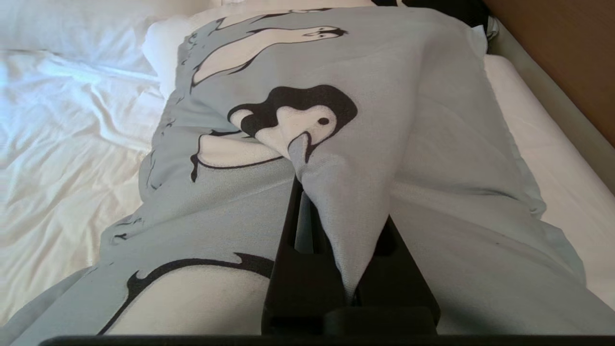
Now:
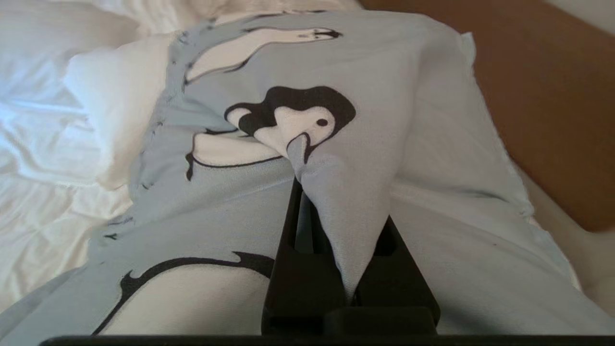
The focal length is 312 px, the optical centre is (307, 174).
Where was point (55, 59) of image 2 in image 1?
[136, 27]
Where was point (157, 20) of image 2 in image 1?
out of view
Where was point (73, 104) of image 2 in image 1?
[149, 72]
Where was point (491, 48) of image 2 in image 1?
out of view
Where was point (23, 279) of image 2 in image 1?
[95, 235]
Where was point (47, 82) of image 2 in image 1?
[128, 49]
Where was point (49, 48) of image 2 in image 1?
[131, 16]
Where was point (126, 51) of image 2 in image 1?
[198, 20]
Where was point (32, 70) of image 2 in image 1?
[117, 38]
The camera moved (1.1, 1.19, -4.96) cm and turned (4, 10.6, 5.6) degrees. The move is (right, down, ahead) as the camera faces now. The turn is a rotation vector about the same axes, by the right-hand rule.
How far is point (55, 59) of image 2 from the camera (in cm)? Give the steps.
Match in image 1: (136, 27)
Lens distortion: small
Corrected for the turn = (136, 27) rotated by (-4, -10.6, -5.6) degrees = (44, 57)
Shift in x = 44 - 55 = -11 px
Pixels from centre = 44 - 307 = -263 px
Depth = (focal length * move right - pixels from centre * move ahead) / shift = (312 * 1.1 - (-263) * (-4.96)) / (-11) = (343.2 - 1304.48) / (-11) = -961.28 / (-11) = 87.4 cm
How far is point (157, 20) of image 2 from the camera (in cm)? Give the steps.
Match in image 1: out of view, so can't triangulate
Estimated depth ≈ 111.1 cm
